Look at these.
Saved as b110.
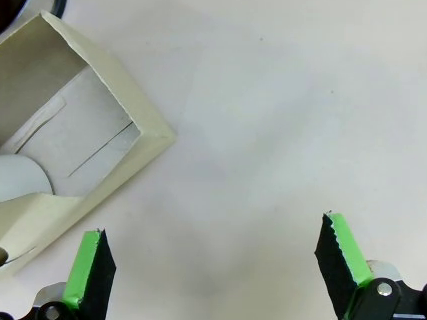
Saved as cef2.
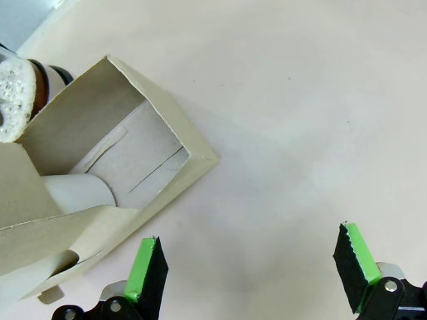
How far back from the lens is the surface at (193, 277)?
9.5 inches
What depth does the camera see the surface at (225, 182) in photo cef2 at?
9.5 inches
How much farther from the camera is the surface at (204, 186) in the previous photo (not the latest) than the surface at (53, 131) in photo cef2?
1.5 inches
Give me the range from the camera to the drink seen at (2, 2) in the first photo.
7.6 inches
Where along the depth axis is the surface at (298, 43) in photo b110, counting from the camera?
9.2 inches
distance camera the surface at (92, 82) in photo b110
9.7 inches
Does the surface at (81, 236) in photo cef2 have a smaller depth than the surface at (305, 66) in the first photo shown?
Yes
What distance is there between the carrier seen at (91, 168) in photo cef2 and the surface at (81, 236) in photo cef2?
4.5 inches
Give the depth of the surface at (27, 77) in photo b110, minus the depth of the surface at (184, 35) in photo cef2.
-2.2 inches
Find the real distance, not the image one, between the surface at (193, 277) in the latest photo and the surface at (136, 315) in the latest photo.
6.5 inches
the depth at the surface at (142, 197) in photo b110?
9.6 inches
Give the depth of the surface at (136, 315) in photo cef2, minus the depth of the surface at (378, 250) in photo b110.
-5.7 inches
